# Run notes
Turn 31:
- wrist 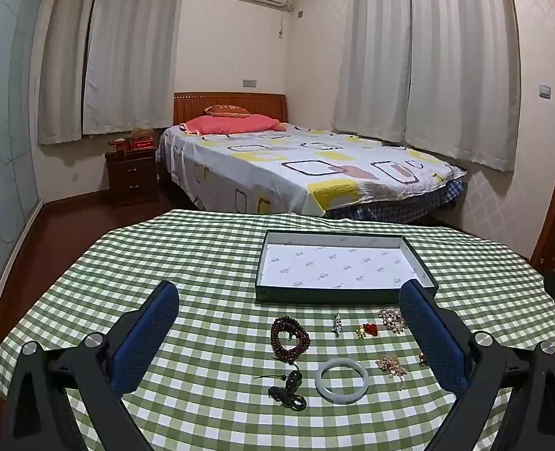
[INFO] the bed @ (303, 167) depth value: 1057 mm
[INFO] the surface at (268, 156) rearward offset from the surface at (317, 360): 909 mm
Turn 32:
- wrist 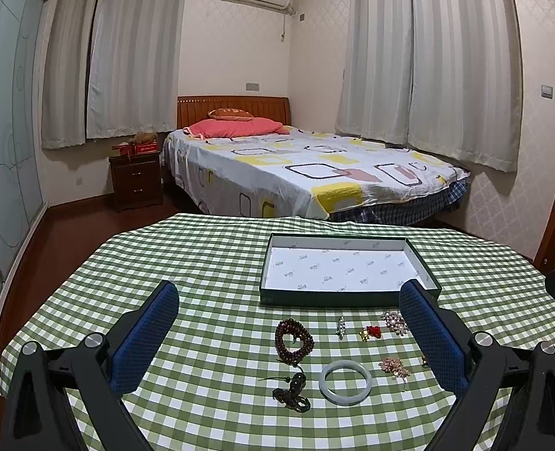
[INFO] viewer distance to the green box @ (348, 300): 432 mm
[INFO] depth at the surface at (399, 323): 386 mm
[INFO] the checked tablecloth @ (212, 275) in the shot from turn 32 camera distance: 519 mm
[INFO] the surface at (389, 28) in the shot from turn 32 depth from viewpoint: 1626 mm
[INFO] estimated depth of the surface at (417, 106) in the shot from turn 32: 1698 mm
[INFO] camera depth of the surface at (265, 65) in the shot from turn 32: 2737 mm
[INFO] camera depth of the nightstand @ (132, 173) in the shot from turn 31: 2030 mm
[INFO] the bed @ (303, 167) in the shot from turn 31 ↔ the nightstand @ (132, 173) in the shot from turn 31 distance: 1685 mm
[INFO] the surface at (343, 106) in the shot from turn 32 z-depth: 2276 mm
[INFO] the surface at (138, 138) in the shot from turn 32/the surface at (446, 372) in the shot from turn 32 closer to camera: The surface at (446, 372) in the shot from turn 32
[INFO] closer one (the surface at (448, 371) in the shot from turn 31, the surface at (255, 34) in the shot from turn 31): The surface at (448, 371) in the shot from turn 31
